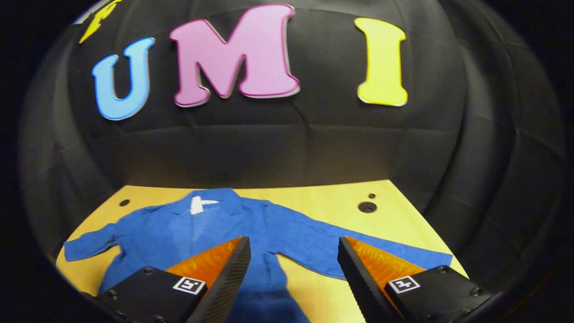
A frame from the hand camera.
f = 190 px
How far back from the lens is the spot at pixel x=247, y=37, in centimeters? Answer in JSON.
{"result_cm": 35.8}
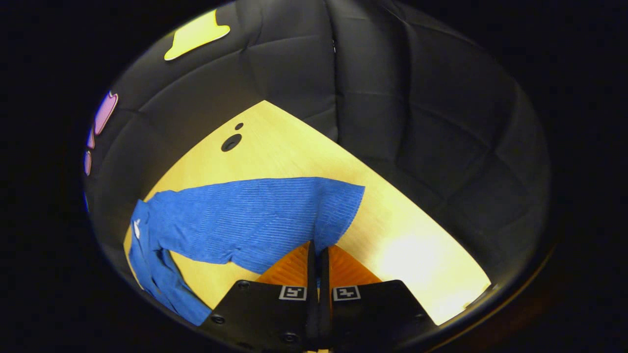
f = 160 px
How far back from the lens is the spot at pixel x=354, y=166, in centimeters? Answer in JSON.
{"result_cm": 19.4}
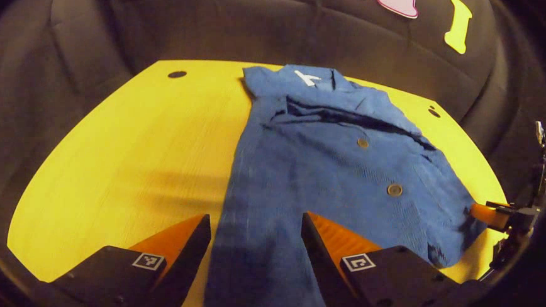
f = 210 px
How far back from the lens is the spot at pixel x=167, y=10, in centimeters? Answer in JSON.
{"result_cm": 38.6}
